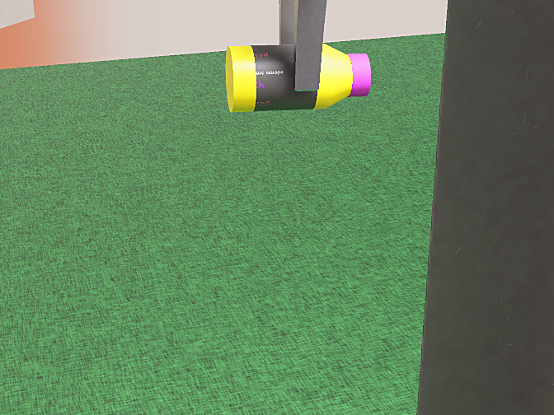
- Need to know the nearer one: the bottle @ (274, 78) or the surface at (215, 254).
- The bottle @ (274, 78).
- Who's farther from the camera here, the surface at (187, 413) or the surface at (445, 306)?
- The surface at (187, 413).
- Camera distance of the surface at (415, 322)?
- 8.4 ft.
